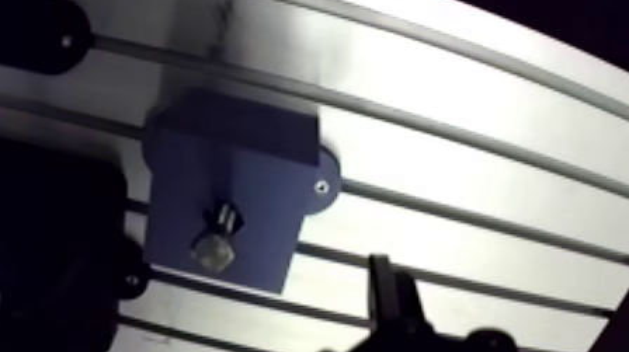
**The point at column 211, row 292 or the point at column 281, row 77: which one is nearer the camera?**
The point at column 281, row 77

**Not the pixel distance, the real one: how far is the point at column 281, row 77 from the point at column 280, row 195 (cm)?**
Approx. 8.3 cm

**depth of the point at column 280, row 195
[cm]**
Approx. 24.6 cm

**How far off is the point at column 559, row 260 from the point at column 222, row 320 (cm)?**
Approx. 24.2 cm

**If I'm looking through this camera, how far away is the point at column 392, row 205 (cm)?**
Approx. 32.8 cm

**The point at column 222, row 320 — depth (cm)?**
Approx. 37.0 cm

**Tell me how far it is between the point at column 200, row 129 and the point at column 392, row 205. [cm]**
Approx. 13.7 cm

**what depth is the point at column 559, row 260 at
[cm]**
Approx. 34.5 cm

